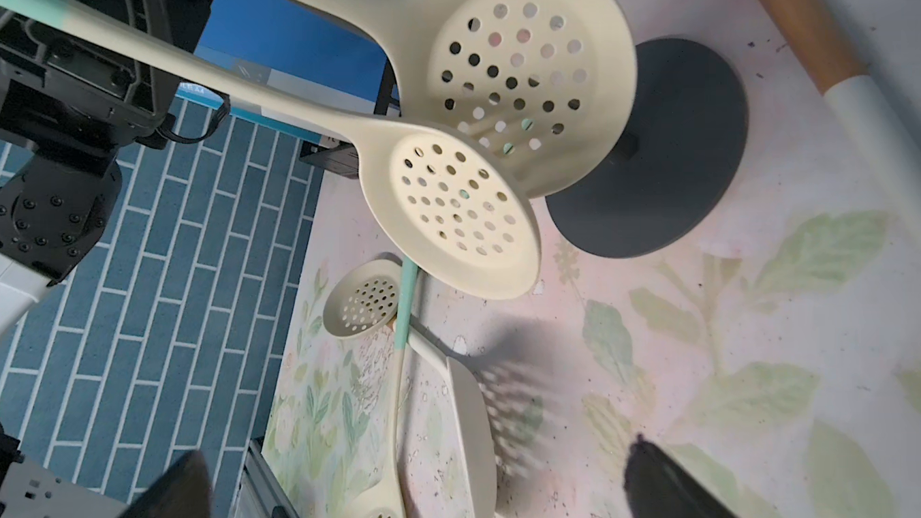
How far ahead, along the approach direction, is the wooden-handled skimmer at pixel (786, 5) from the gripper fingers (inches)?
7.5

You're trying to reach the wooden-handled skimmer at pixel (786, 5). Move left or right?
right

